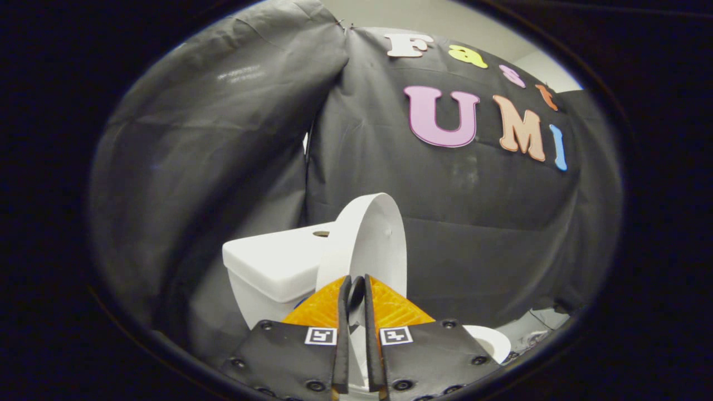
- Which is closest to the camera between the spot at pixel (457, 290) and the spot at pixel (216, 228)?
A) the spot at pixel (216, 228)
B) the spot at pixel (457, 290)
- A)
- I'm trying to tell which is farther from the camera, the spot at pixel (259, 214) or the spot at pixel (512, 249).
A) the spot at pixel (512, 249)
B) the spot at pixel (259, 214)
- A)
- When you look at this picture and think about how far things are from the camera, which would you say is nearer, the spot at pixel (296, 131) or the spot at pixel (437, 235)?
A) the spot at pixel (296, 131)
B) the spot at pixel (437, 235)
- A)
